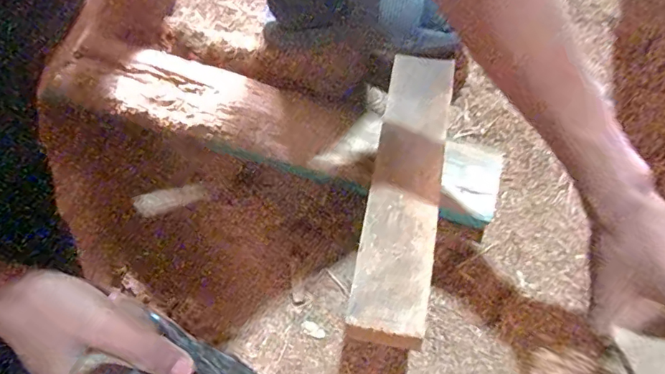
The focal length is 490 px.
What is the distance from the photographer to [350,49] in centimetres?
58.6

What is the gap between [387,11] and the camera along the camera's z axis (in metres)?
0.54

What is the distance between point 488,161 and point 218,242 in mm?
328

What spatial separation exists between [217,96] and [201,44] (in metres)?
0.12

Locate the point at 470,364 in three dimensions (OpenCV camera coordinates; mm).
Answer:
(152, 195, 528)

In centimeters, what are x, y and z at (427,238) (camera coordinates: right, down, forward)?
(8.5, 4.6, 42.9)

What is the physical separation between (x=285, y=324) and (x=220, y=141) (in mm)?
217

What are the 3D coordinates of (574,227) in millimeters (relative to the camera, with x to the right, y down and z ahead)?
(279, 46, 549)

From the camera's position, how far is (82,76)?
57.1 cm

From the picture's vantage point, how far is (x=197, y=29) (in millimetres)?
653

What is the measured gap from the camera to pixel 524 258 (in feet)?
1.81

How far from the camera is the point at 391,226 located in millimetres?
438

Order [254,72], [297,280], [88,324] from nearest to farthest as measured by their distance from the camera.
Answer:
[88,324]
[297,280]
[254,72]

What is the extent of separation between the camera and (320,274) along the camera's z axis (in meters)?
0.56

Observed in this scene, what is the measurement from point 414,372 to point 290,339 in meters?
0.14

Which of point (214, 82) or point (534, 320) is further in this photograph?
point (214, 82)

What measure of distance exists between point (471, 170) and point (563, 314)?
0.615 feet

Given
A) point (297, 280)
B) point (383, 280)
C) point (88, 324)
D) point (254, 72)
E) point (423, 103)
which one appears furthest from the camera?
point (254, 72)

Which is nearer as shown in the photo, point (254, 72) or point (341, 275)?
point (341, 275)

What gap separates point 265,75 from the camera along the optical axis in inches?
24.99

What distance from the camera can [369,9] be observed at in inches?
21.57

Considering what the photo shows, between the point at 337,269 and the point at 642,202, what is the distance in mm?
322

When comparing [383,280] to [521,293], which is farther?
[521,293]
